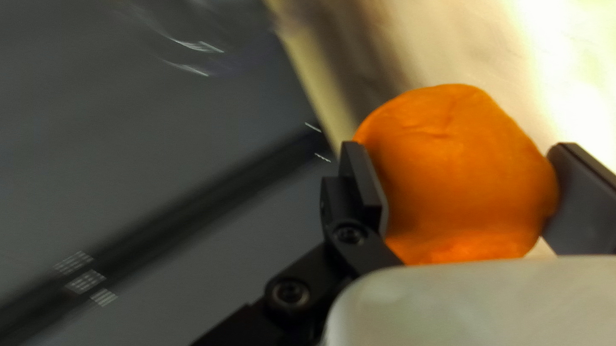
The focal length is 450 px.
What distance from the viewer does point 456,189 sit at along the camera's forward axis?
13.2 cm

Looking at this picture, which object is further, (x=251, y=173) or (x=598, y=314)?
(x=251, y=173)

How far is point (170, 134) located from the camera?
1.567ft

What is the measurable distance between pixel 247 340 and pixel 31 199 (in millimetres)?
385

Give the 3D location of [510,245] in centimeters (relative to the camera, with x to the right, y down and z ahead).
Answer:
(6.1, 2.2, 13.9)

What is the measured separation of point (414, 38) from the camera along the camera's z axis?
437 millimetres

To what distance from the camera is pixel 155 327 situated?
0.45 metres

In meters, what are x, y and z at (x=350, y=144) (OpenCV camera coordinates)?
(0.013, -0.009, 0.143)

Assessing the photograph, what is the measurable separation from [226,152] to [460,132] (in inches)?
16.01

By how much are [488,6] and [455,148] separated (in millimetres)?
299

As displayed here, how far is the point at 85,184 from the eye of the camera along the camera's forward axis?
41.9 centimetres

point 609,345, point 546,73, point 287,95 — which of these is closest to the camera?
point 609,345

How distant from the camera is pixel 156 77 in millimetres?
470

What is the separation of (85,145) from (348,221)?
38.6 cm

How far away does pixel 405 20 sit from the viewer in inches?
17.07

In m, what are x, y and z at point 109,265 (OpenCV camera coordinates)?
(-0.197, 0.092, 0.427)

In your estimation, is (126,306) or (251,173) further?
(251,173)

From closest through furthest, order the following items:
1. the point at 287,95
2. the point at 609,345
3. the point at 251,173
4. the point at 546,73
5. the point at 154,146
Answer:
the point at 609,345 → the point at 546,73 → the point at 154,146 → the point at 251,173 → the point at 287,95

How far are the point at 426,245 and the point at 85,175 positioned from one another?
38.1 cm

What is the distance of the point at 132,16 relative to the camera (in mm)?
347

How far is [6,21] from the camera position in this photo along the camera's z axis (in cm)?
38.1

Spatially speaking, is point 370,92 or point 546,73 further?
point 370,92
